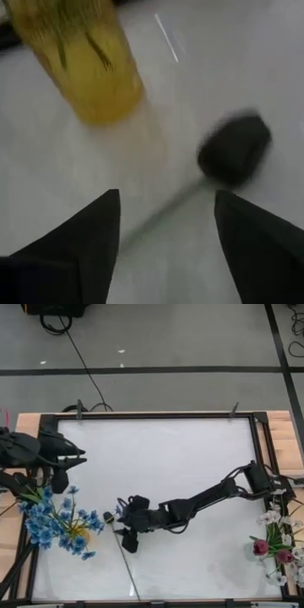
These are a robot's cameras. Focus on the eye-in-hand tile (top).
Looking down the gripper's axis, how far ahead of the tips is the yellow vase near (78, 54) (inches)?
3.5 in in the pointing direction.
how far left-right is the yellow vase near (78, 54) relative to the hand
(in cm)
Just about 5.2 cm left.
